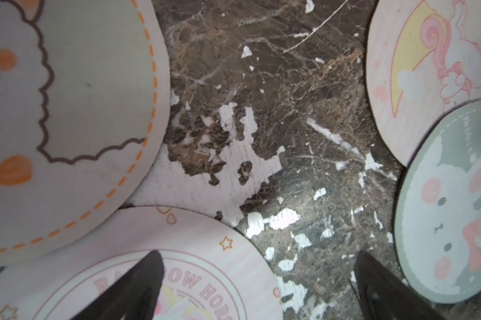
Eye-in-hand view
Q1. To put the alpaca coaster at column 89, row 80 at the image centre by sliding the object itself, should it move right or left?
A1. Right.

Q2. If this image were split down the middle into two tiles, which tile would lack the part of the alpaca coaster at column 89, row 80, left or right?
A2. Right.

